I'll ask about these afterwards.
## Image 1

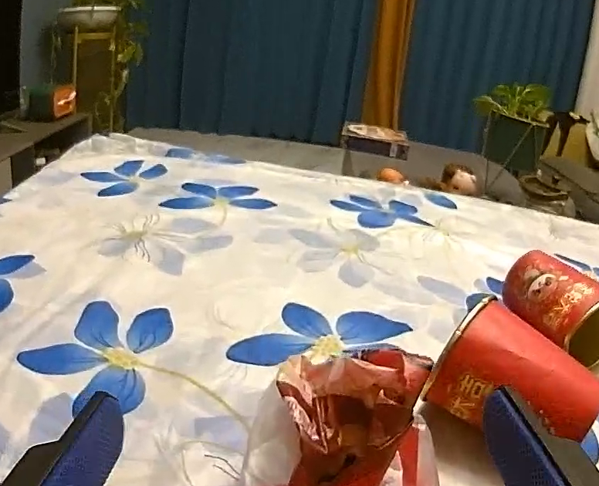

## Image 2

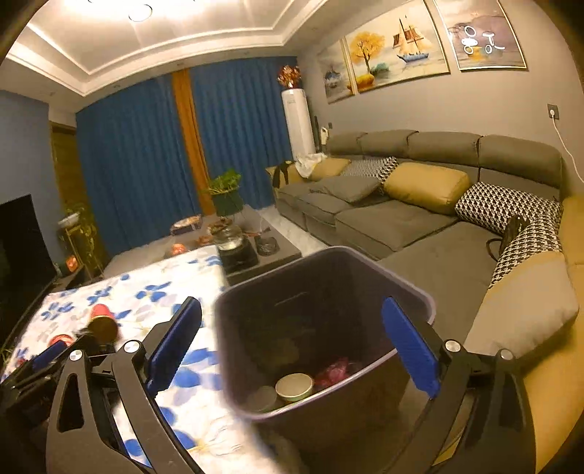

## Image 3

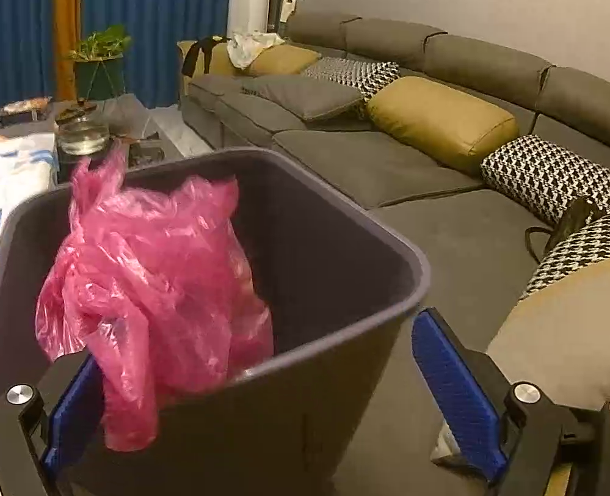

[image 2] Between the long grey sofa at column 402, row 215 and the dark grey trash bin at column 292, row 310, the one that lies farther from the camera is the long grey sofa.
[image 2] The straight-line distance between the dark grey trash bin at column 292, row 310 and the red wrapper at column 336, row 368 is 0.16 metres.
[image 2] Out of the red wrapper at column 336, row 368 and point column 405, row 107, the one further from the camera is point column 405, row 107.
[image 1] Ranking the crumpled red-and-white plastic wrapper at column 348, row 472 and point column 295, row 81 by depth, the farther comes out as point column 295, row 81.
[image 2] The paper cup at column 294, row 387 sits 0.37 metres from the camera.
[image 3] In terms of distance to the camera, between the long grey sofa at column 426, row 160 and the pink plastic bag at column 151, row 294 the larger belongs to the long grey sofa.
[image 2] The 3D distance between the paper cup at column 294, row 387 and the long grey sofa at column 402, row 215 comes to 1.20 metres.
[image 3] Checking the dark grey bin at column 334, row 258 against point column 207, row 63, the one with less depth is the dark grey bin at column 334, row 258.
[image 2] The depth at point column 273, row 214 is 3.06 metres.
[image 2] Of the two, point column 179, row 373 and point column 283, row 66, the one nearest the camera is point column 179, row 373.
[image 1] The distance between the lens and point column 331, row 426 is 0.14 metres.
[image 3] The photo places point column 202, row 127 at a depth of 2.24 metres.
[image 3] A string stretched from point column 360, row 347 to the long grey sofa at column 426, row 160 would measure 1.34 metres.
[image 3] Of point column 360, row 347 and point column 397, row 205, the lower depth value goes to point column 360, row 347.
